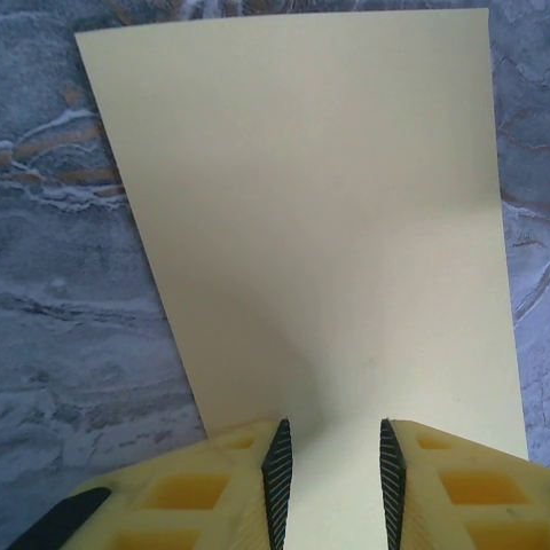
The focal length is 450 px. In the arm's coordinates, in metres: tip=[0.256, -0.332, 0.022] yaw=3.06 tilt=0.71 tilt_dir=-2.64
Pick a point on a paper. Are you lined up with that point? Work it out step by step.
Paper: at (323, 229)
Where the gripper would land if lowered vertically: (313, 431)
Gap right in the image ~ 0.001 m
Gap up in the image ~ 0.044 m
Image right, in the arm's axes = (cos(yaw), sin(yaw)) = (cos(3.06), sin(3.06)) = (-0.997, 0.082)
Image up, in the arm's axes = (-sin(yaw), cos(yaw)) = (-0.082, -0.997)
Move = gap right * image right + gap up * image up = 0.001 * (-0.997, 0.082) + 0.044 * (-0.082, -0.997) = (-0.005, -0.044) m
Target = tip + move = (0.256, -0.332) + (-0.005, -0.044) = (0.251, -0.376) m
Length of the move = sqrt((-0.005)**2 + (-0.044)**2) = 0.044 m
Lined up (within 0.02 m)? 0.044 >= 0.02, so no
